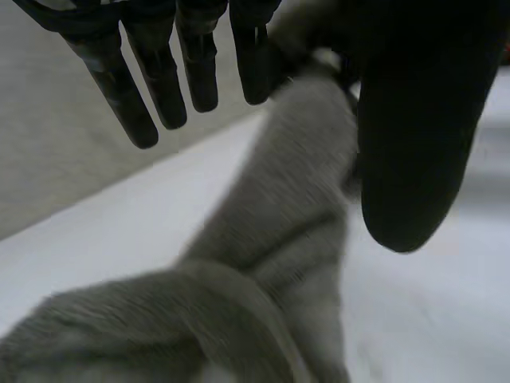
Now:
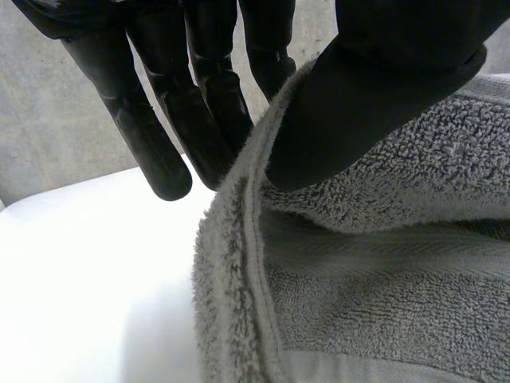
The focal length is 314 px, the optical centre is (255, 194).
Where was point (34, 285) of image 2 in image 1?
out of view
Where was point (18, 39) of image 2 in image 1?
out of view
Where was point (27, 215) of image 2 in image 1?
out of view
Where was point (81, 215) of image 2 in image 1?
out of view
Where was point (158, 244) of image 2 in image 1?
out of view
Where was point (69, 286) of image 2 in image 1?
out of view
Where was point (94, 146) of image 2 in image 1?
out of view
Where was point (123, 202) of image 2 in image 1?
out of view
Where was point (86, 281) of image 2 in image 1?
out of view
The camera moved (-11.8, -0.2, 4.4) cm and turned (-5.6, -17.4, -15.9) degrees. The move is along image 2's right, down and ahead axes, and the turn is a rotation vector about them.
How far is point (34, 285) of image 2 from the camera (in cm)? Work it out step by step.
Same point in image 1: out of view, so can't triangulate
Depth: about 33.5 cm
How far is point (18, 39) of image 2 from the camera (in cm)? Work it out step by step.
Same point in image 1: out of view, so can't triangulate
Depth: about 52.3 cm
